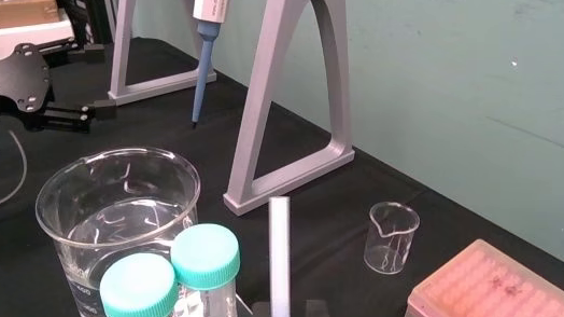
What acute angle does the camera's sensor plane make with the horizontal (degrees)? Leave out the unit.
56
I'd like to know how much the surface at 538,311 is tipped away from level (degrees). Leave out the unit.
3
